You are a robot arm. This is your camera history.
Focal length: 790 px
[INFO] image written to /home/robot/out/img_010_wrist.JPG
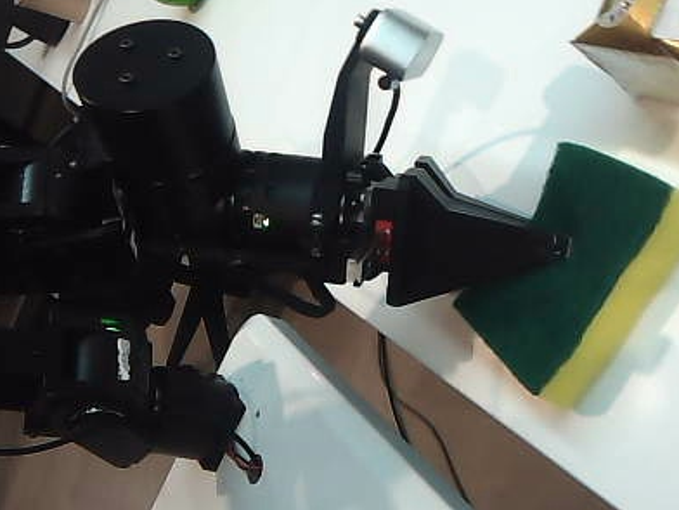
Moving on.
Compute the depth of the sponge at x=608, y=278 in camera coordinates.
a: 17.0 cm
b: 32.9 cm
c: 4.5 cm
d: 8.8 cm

b

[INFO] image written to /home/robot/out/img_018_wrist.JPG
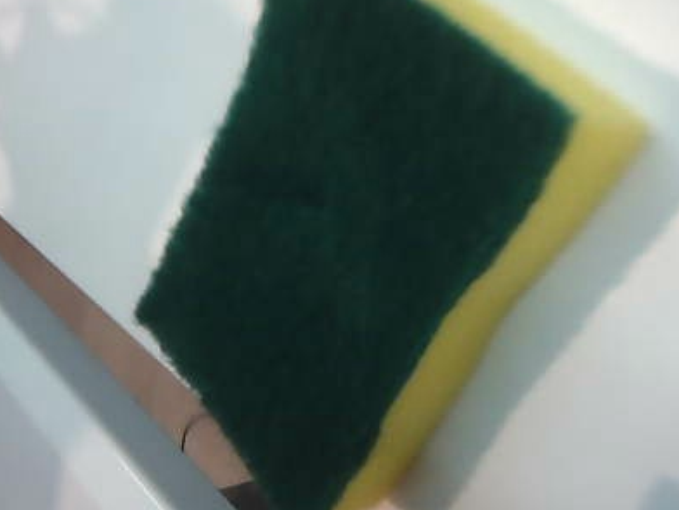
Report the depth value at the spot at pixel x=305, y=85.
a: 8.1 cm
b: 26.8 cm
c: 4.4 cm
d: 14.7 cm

d

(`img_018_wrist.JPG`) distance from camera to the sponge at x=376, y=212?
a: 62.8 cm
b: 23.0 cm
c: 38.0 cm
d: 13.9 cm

d

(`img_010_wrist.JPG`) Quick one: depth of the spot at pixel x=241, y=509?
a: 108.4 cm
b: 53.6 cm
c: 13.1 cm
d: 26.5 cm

b

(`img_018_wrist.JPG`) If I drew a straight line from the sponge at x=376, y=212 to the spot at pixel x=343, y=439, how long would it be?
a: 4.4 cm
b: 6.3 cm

a

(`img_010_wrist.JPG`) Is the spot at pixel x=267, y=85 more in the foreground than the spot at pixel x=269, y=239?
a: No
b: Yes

a

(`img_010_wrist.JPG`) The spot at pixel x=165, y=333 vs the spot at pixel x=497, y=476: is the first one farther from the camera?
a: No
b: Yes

b

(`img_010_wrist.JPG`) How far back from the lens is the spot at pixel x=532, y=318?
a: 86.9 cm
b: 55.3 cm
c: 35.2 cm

c

